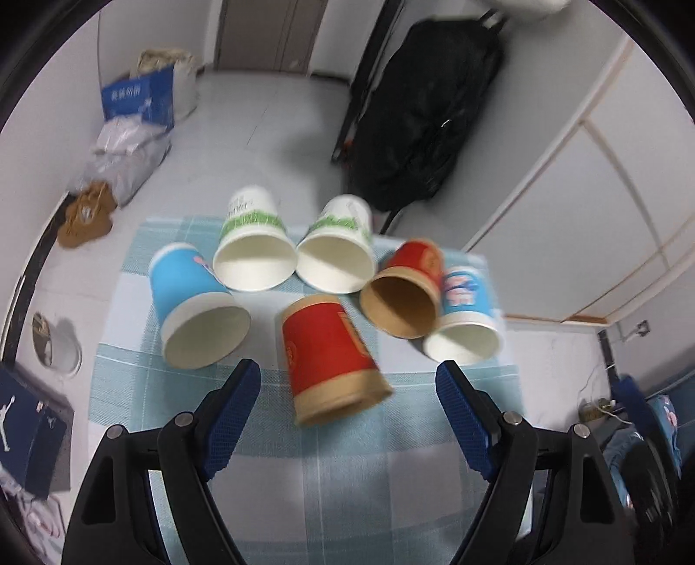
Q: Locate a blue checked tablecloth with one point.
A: (312, 486)
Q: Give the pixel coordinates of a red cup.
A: (330, 360)
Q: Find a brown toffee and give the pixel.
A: brown toffee not visible
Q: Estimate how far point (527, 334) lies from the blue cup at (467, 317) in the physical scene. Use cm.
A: 98.2 centimetres
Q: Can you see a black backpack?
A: yes
